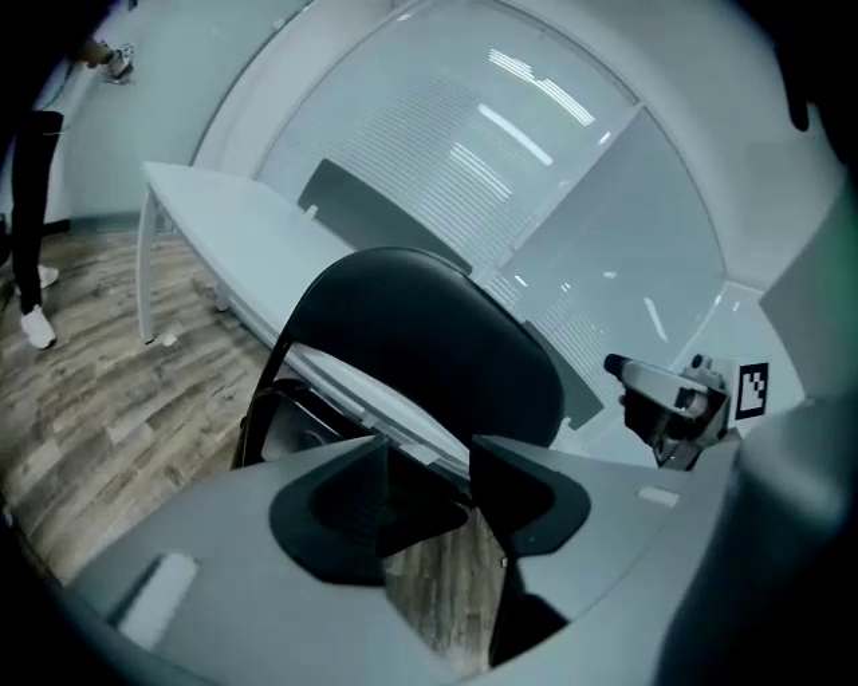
[request] How far is the backrest near x=397, y=312 from where the picture was taken?
[a] 5 inches [b] 9 inches
[reply] [b]
[request] Hey, how wide's the backrest near x=397, y=312?
[a] 3 inches [b] 7 inches [c] 4 inches
[reply] [b]
